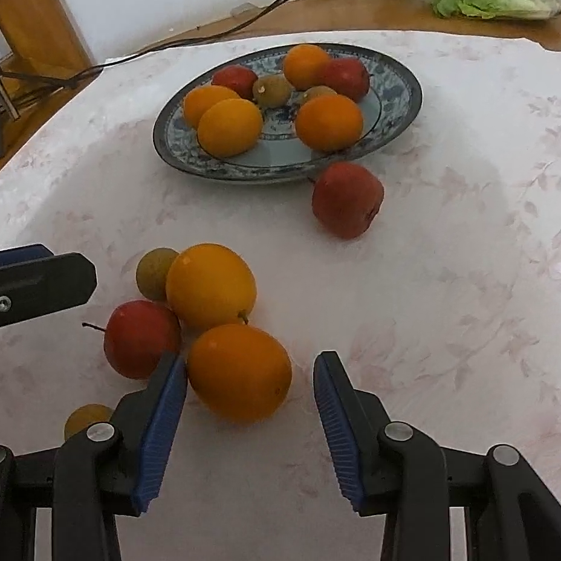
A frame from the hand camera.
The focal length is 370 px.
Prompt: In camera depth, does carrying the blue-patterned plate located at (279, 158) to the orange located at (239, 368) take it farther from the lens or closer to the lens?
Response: closer

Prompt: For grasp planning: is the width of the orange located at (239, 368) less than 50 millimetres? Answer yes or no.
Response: Yes

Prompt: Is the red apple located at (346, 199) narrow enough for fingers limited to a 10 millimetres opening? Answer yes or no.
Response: No

